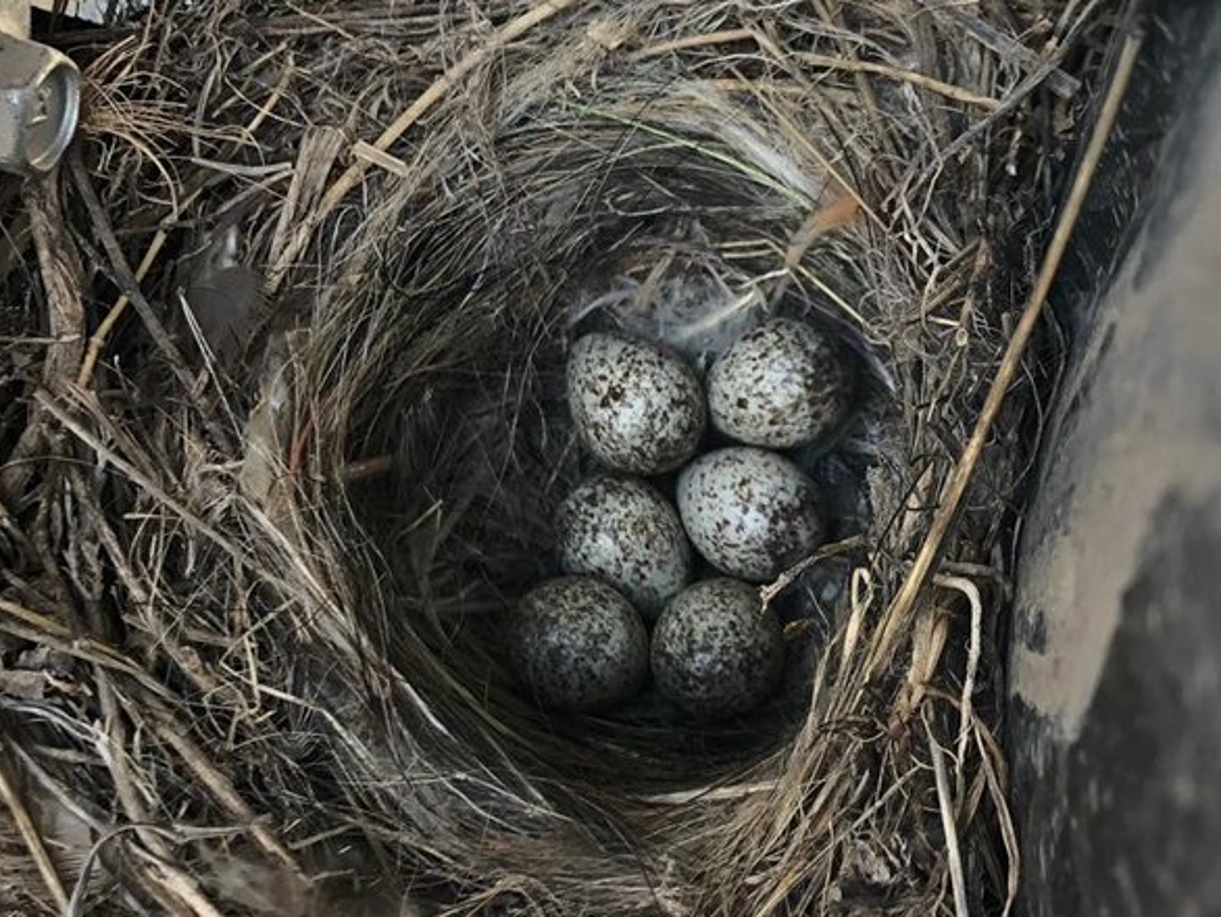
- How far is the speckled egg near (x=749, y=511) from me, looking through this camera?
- Approx. 28.7 cm.
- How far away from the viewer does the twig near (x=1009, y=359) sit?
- Approx. 23.8 cm.
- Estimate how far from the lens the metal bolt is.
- Approx. 26.0 cm.
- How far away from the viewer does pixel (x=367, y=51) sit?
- Approx. 27.9 cm.
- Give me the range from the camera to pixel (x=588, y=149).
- Approx. 28.3 cm.
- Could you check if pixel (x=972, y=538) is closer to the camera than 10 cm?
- No.
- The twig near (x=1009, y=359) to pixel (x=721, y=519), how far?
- Approx. 6.4 cm.
